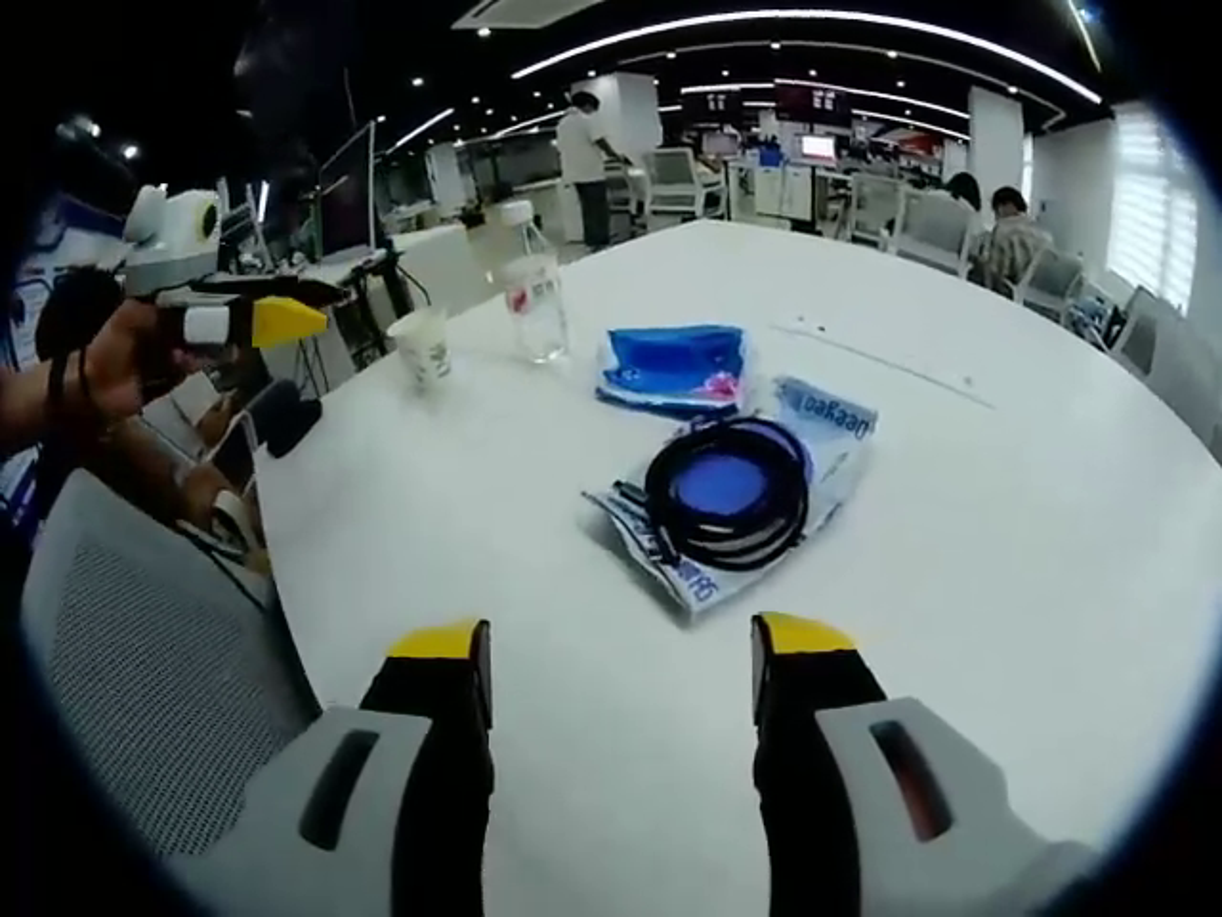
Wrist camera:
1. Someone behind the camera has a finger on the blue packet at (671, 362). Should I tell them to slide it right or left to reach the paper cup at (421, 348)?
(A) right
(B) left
B
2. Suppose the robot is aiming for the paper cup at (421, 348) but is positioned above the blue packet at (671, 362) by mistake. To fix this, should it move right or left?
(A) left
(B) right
A
